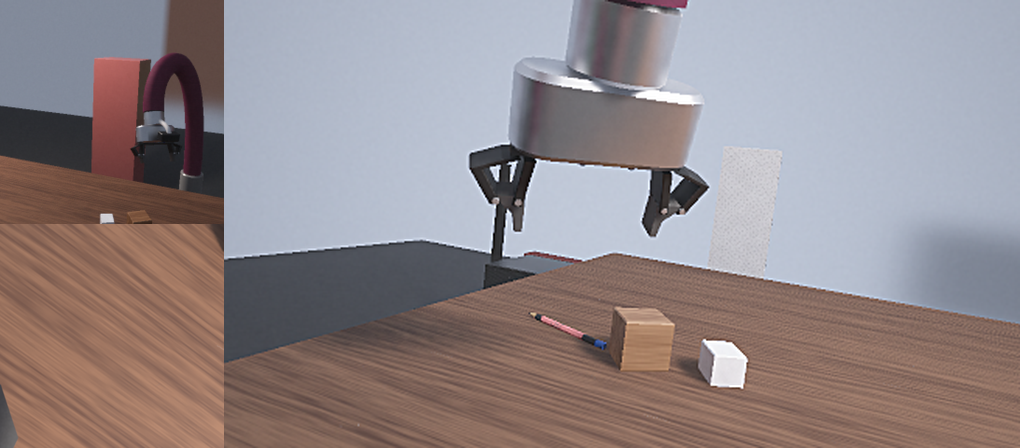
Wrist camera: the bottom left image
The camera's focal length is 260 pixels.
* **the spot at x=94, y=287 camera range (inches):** 9.3
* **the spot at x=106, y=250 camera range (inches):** 9.2
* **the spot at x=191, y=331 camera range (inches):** 9.2
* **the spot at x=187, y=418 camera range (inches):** 9.3
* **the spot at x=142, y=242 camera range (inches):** 9.1
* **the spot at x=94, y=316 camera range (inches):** 9.3
